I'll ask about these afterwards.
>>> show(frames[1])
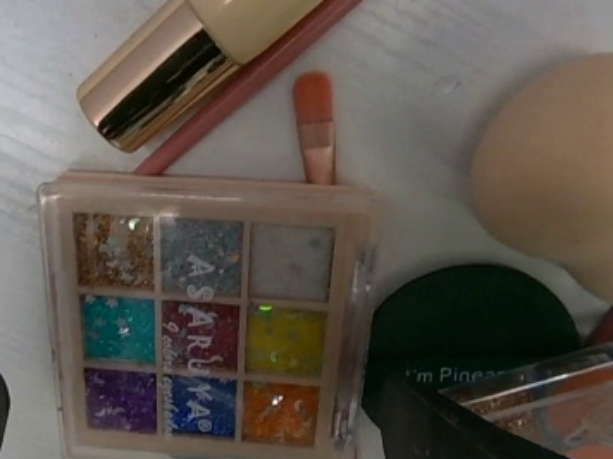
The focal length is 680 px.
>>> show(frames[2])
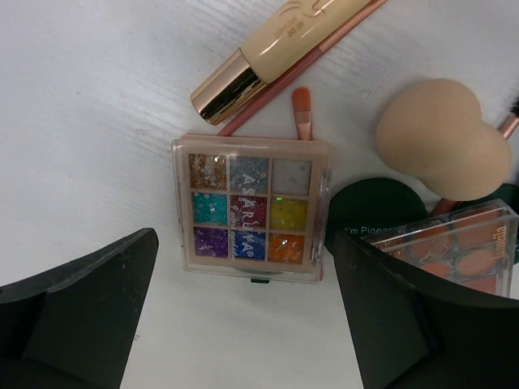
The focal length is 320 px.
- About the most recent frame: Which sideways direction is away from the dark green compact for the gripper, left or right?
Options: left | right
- left
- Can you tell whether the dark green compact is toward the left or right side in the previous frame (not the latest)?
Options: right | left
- right
